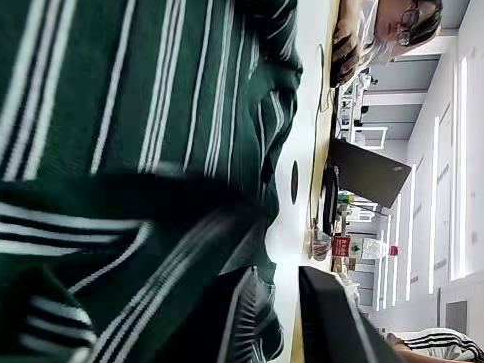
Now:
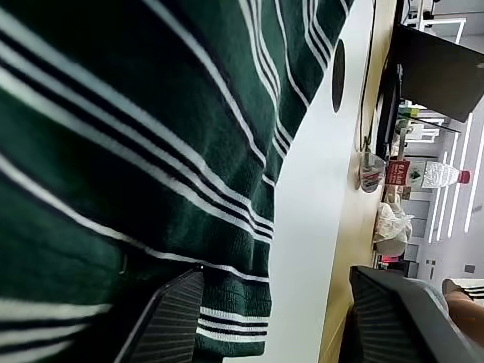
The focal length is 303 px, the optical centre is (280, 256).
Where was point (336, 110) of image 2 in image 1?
[293, 203]
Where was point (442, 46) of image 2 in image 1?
[366, 154]
